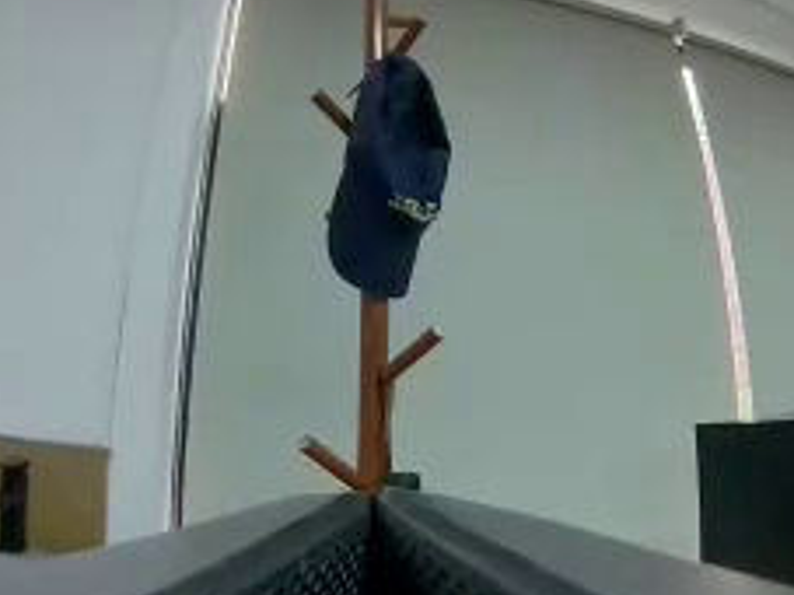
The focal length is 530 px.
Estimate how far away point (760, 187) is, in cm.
191.8
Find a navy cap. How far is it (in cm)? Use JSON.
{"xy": [386, 201], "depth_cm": 57.0}
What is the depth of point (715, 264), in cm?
175.2
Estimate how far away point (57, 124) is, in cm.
123.6
